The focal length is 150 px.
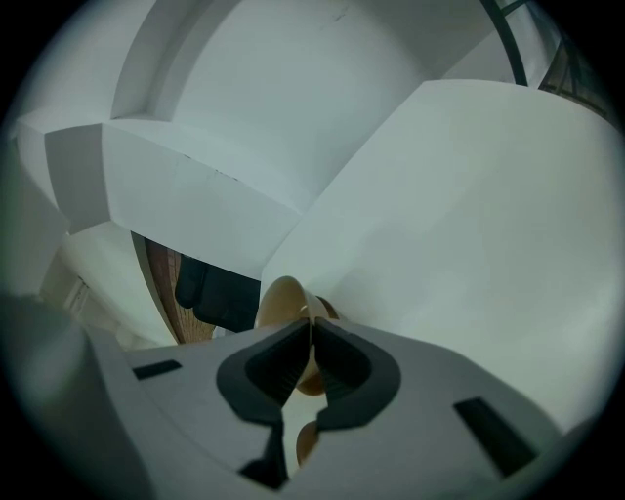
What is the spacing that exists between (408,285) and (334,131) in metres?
0.360

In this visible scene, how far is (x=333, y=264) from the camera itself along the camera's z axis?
0.253 metres

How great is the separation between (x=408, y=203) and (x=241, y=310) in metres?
0.898

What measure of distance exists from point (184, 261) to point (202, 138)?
0.665 metres

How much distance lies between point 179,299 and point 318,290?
908 millimetres

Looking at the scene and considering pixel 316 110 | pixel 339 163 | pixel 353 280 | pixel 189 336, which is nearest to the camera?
pixel 353 280

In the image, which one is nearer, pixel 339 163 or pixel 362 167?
pixel 362 167

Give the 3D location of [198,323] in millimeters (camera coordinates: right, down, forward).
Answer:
(-1499, 1029, 1560)

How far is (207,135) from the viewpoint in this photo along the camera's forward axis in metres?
0.256

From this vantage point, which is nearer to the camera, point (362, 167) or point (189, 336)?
point (362, 167)

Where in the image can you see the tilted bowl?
(281, 304)

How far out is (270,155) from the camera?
31.9 cm

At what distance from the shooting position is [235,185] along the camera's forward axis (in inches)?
13.65

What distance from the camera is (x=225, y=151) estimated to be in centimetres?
29.0

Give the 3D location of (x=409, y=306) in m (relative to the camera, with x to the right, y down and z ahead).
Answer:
(0.103, 0.062, 0.131)

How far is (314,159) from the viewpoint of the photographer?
0.341 meters

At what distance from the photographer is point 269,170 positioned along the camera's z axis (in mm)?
343

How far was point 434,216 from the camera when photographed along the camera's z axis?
0.460ft
